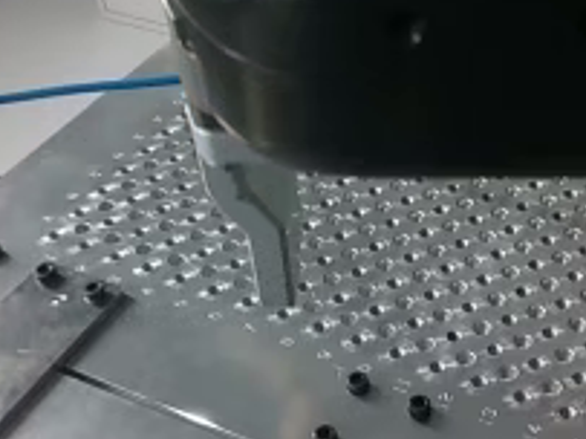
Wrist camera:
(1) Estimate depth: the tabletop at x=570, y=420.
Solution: 361 mm
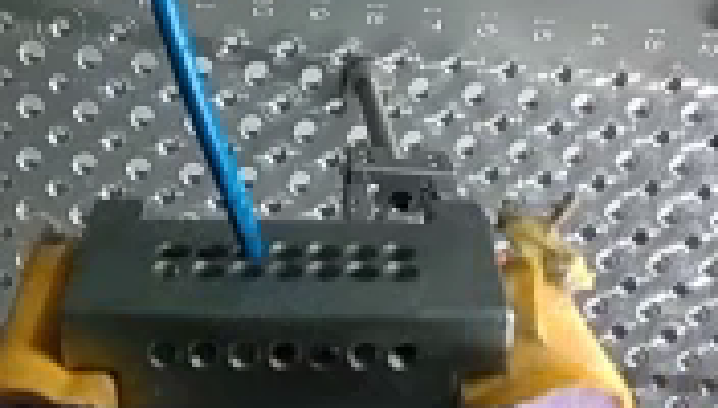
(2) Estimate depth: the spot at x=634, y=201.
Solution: 470 mm
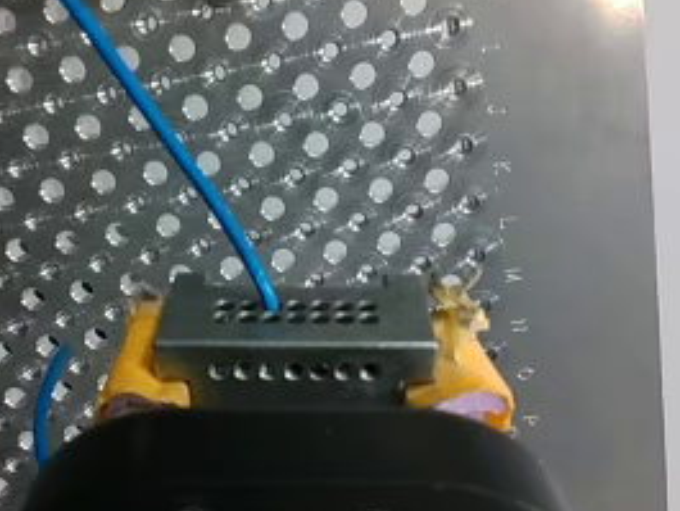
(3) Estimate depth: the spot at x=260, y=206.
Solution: 296 mm
